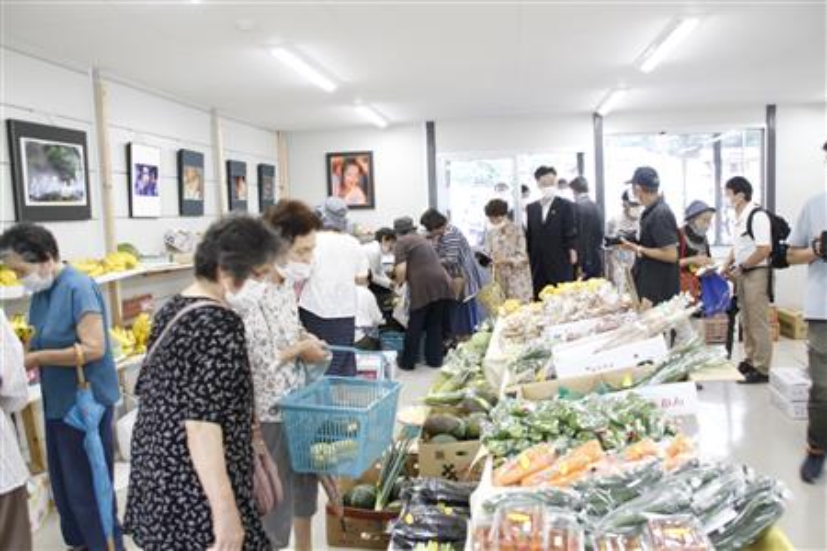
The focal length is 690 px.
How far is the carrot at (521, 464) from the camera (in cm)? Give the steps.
Edge pixels: (494, 484), (554, 447)
Actual span ≈ 18.5 cm
Span in pixels = √((554 − 494)² + (484 − 447)²) = 70 px
Depth = focal length × actual span / span in pixels = 690 × 18.5 / 70 = 182.4 cm
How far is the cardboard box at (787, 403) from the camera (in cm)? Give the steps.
Edge pixels: (770, 395), (807, 413)
Actual span ≈ 27.5 cm
Span in pixels = √((807 − 770)² + (413 − 395)²) = 41 px
Depth = focal length × actual span / span in pixels = 690 × 27.5 / 41 = 462.8 cm
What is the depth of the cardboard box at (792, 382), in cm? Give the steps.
Edge pixels: (769, 382), (810, 382)
Actual span ≈ 28.4 cm
Span in pixels = 810 − 769 = 41 px
Depth = focal length × actual span / span in pixels = 690 × 28.4 / 41 = 478.0 cm
